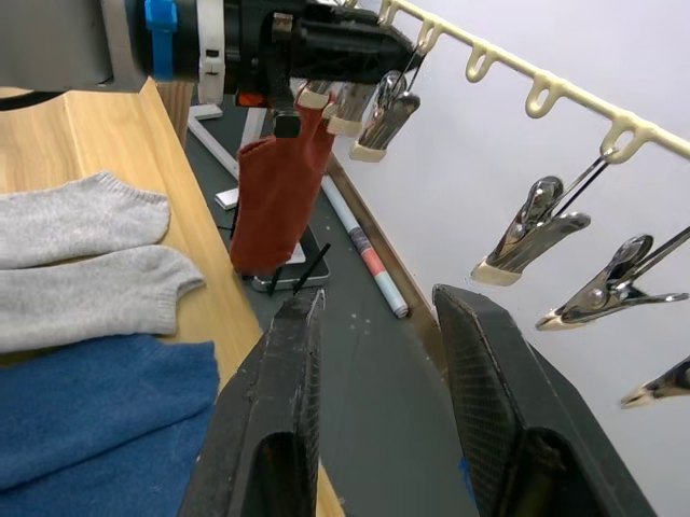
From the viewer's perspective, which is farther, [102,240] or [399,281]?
[399,281]

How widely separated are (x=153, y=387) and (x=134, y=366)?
1.9cm

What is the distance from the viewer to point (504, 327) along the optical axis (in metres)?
0.074

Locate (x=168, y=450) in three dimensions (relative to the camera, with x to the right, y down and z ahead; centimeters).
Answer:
(-10.9, 12.0, 25.4)

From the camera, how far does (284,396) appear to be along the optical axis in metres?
0.064

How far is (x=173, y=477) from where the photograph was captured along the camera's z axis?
0.243 metres

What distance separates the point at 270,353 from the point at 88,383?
0.819 ft

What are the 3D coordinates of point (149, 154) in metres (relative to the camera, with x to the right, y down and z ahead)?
(-0.206, -0.105, 0.434)

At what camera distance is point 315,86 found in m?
0.250

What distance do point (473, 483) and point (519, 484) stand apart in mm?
14

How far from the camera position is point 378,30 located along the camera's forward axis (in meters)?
0.223

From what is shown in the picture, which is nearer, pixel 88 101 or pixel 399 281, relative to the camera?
pixel 88 101

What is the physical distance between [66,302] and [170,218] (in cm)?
12.2

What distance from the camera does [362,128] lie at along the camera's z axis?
279 millimetres

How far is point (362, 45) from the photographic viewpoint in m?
0.220

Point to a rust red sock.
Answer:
(278, 187)

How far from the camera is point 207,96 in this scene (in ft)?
0.733

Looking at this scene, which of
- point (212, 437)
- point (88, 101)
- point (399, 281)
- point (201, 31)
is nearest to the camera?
point (212, 437)
